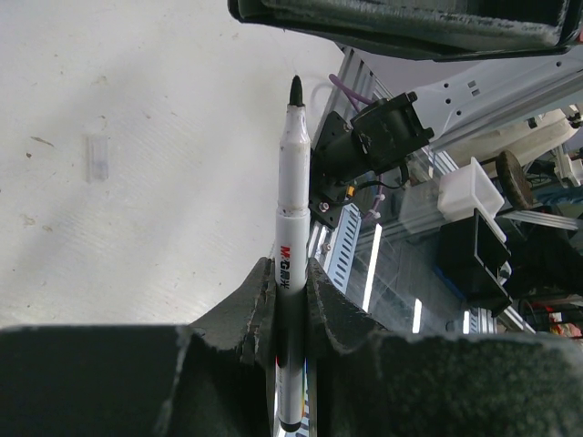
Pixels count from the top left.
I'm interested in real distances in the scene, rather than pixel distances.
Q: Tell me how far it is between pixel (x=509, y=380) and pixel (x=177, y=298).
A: 318 millimetres.
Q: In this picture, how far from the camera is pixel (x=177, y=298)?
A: 319 millimetres.
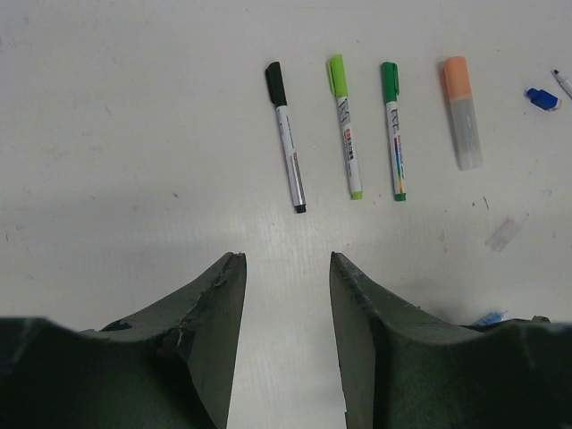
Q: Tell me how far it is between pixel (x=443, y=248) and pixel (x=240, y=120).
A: 242 millimetres.
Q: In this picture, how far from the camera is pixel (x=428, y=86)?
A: 368 millimetres.
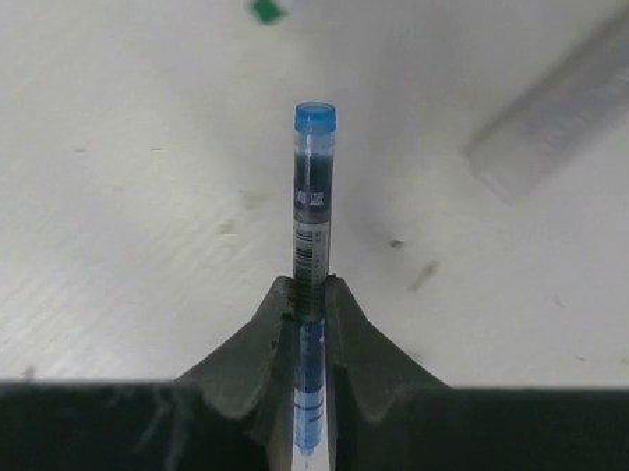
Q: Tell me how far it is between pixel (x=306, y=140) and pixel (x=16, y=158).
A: 125 millimetres.
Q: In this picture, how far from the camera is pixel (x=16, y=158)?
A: 191 millimetres.
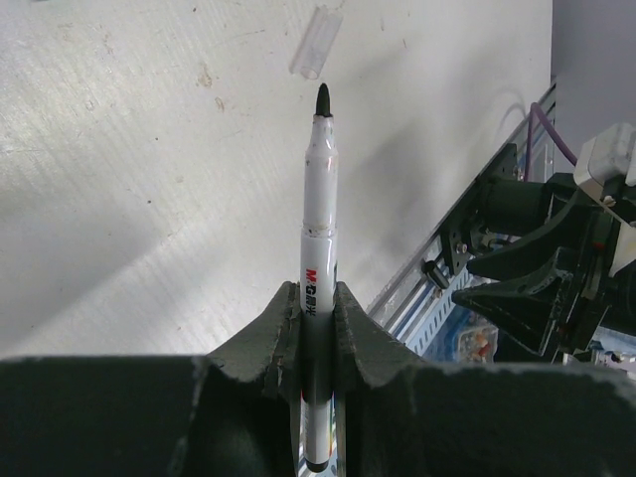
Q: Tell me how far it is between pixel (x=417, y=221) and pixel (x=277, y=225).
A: 168 millimetres.
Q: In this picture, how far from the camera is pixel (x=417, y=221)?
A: 351 millimetres.
